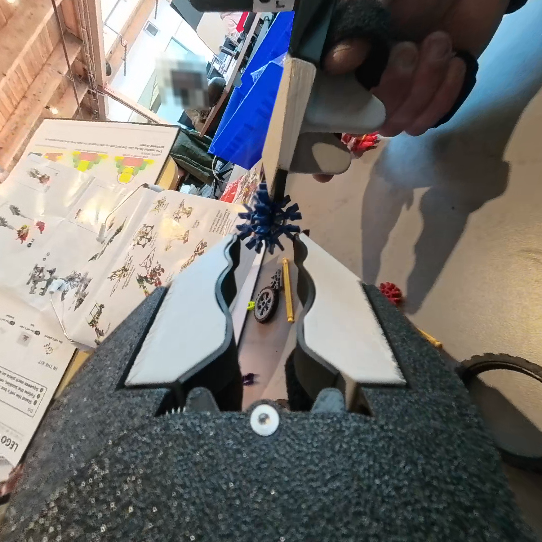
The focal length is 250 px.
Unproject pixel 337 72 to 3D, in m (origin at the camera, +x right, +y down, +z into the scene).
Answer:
(0.034, -0.102, 0.124)

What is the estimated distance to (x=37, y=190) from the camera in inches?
14.52

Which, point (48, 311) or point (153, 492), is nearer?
point (153, 492)

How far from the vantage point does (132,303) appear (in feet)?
0.823

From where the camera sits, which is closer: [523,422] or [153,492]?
[153,492]

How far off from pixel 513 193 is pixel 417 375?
0.144 m

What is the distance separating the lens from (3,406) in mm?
283

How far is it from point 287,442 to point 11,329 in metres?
0.417

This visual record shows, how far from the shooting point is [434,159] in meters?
0.189

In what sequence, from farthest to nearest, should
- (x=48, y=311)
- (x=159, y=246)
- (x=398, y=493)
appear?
(x=48, y=311), (x=159, y=246), (x=398, y=493)

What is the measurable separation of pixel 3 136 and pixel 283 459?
631.6 cm

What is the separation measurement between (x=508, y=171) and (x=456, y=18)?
9.5cm

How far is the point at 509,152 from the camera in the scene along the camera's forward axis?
148 mm

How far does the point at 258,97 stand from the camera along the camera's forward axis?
399 mm

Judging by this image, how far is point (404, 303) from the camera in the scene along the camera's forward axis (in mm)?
171

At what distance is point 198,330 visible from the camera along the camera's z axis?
77mm

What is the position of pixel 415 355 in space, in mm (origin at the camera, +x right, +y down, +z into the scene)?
(40, 23, 70)

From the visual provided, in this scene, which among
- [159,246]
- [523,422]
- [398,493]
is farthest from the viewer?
[159,246]

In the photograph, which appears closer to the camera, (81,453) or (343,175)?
(81,453)

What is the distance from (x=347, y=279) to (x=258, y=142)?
0.495m

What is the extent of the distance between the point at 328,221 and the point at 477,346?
175 mm

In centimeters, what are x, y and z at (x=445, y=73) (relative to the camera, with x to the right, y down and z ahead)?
(10.5, -11.9, 14.5)

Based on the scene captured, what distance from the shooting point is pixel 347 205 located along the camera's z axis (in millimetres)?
256
